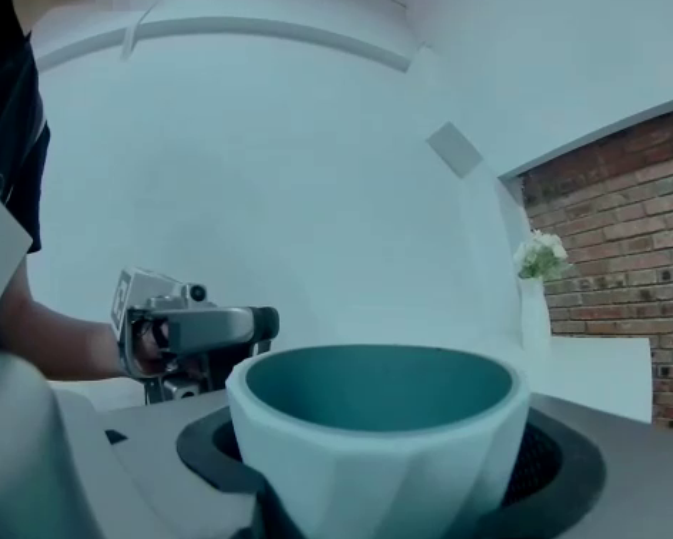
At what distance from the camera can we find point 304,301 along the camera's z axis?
0.565 meters

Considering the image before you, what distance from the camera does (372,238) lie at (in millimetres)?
642

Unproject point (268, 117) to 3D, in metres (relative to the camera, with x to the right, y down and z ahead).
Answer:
(-0.228, -0.467, 0.596)

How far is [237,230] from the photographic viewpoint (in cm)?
54.2

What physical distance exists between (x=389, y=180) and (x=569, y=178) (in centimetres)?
69.4

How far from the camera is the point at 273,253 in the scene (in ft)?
1.837

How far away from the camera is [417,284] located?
2.184 feet

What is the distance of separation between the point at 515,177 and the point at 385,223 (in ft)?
2.113

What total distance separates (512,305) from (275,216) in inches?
34.19

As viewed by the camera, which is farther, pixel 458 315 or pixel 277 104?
pixel 458 315

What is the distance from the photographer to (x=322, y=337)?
0.565 meters

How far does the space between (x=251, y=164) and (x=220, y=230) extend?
0.202 m

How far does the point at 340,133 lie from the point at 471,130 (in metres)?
0.596

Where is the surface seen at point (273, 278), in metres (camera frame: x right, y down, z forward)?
(-0.162, 0.023, 0.552)

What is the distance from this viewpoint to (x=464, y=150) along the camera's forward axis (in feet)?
2.204

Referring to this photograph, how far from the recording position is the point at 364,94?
0.709 metres

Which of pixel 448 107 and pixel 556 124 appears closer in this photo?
pixel 556 124

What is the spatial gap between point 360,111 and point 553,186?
806mm

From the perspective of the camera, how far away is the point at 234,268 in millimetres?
530

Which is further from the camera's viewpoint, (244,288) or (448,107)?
(448,107)

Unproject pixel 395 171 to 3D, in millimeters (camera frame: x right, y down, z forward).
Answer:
(199, -349, 700)
